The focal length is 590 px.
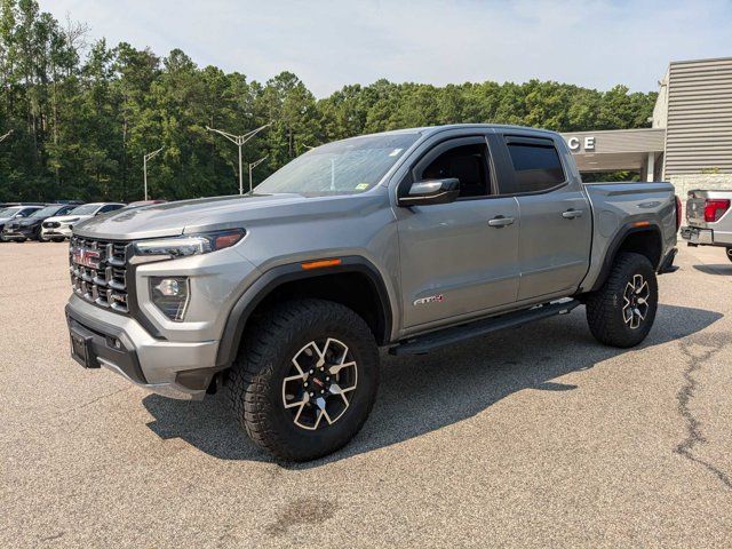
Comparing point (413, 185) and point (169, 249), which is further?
point (413, 185)

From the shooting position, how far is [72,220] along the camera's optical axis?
21750 mm

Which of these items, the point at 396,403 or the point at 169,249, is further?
the point at 396,403

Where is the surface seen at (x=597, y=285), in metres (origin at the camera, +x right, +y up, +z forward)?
(2.05, -0.10, 5.23)

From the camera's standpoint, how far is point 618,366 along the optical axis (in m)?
4.97

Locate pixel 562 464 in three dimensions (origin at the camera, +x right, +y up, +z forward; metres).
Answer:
(1.07, -1.04, 3.23)

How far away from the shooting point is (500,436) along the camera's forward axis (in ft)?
11.8

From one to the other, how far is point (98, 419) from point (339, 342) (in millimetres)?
1864

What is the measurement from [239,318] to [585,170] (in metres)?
58.8

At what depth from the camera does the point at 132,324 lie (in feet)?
10.0

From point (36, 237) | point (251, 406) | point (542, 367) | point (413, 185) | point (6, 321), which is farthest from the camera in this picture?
point (36, 237)

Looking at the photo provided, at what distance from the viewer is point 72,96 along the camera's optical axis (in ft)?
184

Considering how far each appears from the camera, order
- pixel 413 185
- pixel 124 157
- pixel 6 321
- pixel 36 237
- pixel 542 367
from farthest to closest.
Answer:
pixel 124 157 → pixel 36 237 → pixel 6 321 → pixel 542 367 → pixel 413 185

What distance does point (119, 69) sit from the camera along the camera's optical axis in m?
68.8

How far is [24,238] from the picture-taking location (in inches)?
896

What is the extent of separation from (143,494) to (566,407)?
2725 millimetres

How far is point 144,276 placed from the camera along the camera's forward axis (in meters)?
2.98

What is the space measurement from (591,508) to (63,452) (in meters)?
2.95

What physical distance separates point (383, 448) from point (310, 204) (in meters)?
1.49

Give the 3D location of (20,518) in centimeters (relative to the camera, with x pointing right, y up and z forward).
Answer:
(-163, -115, 278)

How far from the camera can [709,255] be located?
1460 centimetres

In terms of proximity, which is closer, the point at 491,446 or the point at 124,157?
the point at 491,446

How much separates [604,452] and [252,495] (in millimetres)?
1976
